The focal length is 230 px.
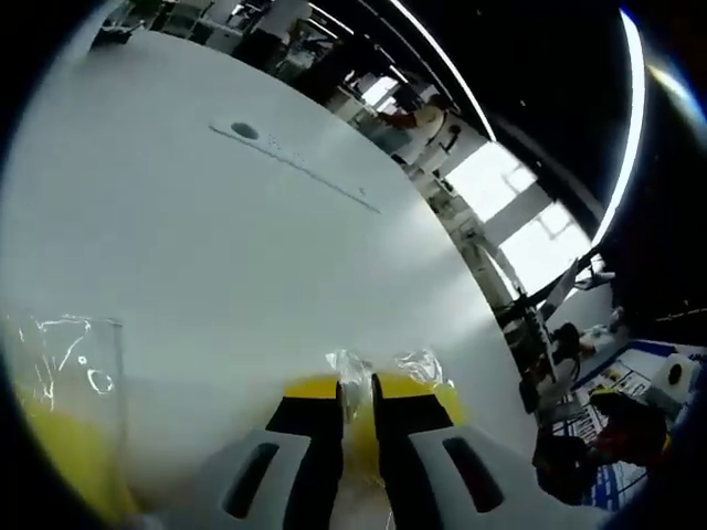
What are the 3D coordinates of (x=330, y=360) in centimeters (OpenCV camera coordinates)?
(-1.8, 6.4, 14.7)

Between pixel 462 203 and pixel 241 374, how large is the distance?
4.978 metres

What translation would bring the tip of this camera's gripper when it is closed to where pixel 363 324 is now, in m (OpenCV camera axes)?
(0.008, 0.000, 0.069)

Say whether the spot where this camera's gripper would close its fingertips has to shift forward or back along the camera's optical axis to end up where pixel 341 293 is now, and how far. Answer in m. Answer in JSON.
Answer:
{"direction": "forward", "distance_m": 0.074}

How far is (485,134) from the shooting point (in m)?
4.633

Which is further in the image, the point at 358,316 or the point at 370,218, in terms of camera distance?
the point at 370,218

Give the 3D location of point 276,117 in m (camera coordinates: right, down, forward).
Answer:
(-0.146, -0.266, 0.344)

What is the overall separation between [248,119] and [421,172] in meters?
3.581

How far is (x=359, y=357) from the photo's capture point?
165 millimetres

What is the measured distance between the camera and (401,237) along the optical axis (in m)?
0.390

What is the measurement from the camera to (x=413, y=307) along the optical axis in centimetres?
27.2

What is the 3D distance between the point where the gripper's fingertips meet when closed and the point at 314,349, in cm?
3.2

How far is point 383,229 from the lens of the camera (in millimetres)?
357

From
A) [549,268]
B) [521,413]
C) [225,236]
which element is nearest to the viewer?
[225,236]

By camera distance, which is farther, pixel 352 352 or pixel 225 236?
pixel 352 352

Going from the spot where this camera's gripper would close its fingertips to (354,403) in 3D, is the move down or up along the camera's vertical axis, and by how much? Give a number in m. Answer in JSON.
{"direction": "down", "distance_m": 0.035}

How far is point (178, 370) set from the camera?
77mm

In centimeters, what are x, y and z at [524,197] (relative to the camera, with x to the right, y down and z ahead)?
(355.4, -144.4, 392.0)

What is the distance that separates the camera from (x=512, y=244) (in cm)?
398.8

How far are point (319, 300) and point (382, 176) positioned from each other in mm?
503

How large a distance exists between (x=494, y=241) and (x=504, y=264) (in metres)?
0.557

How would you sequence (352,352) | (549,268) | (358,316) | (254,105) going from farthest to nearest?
(549,268), (254,105), (358,316), (352,352)

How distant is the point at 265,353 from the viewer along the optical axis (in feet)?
0.386

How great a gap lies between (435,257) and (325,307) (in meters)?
0.359

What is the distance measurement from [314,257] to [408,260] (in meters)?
0.189

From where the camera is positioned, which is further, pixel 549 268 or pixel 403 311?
pixel 549 268

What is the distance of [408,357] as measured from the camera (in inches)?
8.12
